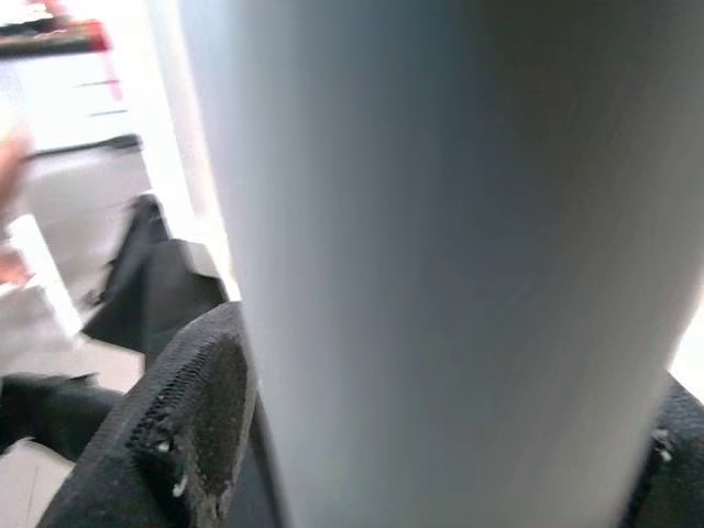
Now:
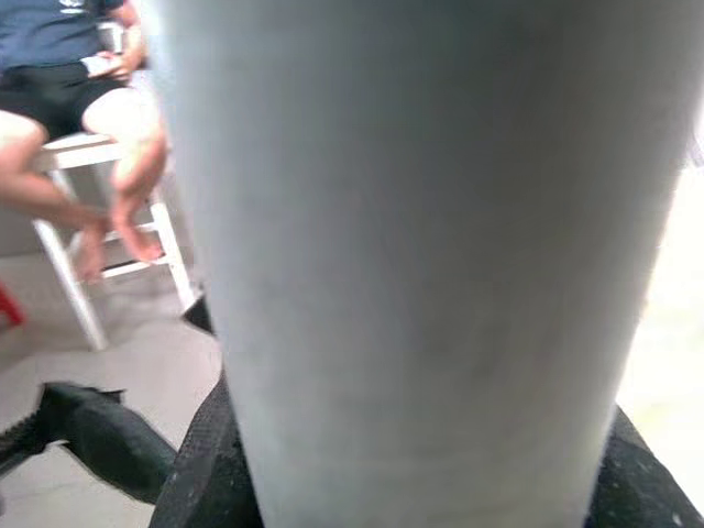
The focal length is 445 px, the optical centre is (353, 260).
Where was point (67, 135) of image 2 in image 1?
out of view
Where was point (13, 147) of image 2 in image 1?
out of view
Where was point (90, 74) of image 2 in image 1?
out of view
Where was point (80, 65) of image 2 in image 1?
out of view
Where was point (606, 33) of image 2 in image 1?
out of view
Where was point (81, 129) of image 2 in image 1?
out of view
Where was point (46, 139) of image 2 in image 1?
out of view
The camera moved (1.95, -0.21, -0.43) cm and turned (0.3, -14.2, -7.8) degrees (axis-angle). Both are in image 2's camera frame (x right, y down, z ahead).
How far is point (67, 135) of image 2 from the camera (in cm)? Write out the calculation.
Match in image 1: out of view, so can't triangulate
Depth ≈ 96.3 cm
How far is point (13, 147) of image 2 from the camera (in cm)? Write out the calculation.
Match in image 1: out of view, so can't triangulate
Depth ≈ 87.6 cm
